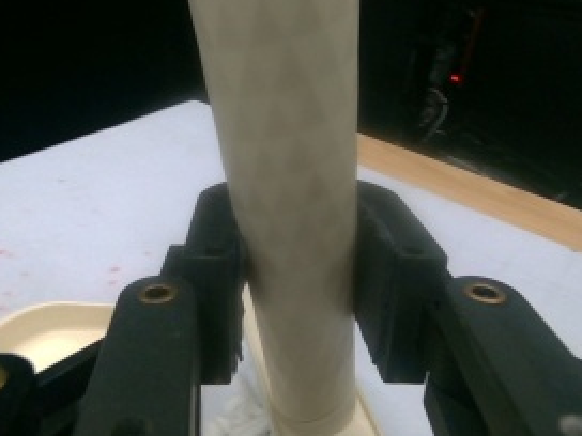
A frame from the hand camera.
(1) How far is the dustpan at column 50, row 323 from me, looking through this camera? Use centimeters. A rough figure will do.
Solution: ~23cm
(2) Which is nearer in depth, pixel column 559, row 26 or the round handle at column 292, row 165?
Solution: The round handle at column 292, row 165
(3) What's the straight distance from the round handle at column 292, row 165 over to the dustpan at column 50, row 323? Use centimeters. A rough figure will do.
Solution: ~21cm
(4) I want to know how far pixel column 473, row 199 is from the camera. Use centimeters. A rough figure will do.
Solution: ~41cm
